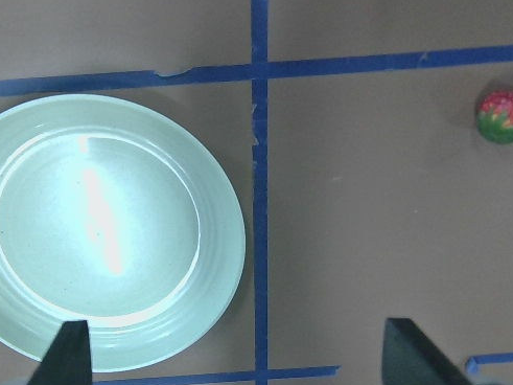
1. In a per-half count of items, which half's total, left or right, does the plate at [84, 208] add to?
left
2. Is the strawberry at [502, 111] neither right of the centre nor in the exact middle of the photo?
no
3. To push the plate at [84, 208] out of the shot without it ever being centred, should the camera turn right or left?
right
